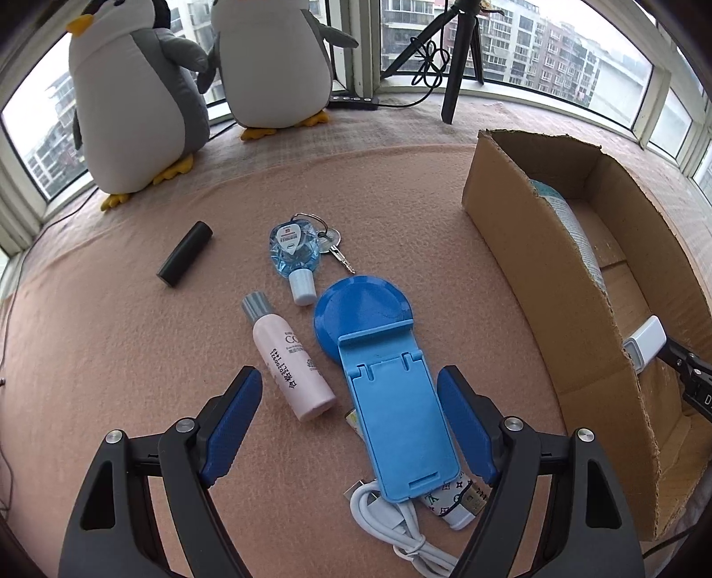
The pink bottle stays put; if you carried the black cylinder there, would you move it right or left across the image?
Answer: Right
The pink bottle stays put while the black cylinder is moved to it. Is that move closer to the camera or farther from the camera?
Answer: Closer
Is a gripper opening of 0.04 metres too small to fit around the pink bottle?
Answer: No
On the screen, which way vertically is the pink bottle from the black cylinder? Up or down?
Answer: Down
